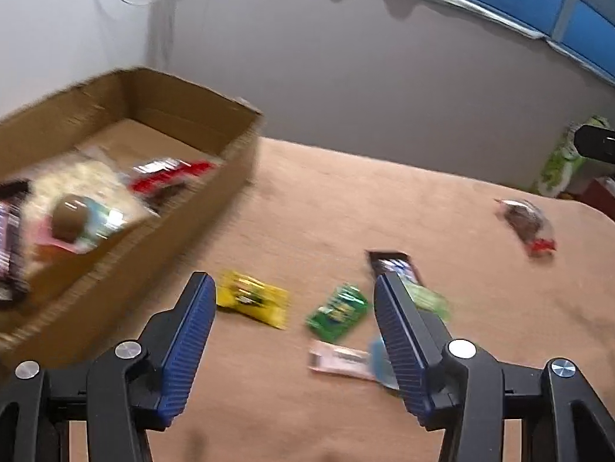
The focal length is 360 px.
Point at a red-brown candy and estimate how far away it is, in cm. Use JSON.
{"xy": [527, 221], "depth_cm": 33.6}
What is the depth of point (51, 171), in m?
0.209
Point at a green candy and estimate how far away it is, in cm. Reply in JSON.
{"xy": [339, 312], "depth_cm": 22.7}
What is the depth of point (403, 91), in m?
0.777
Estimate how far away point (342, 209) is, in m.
0.318
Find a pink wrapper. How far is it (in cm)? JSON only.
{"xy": [339, 360], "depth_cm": 19.9}
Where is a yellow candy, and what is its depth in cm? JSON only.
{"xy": [252, 297], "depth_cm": 22.0}
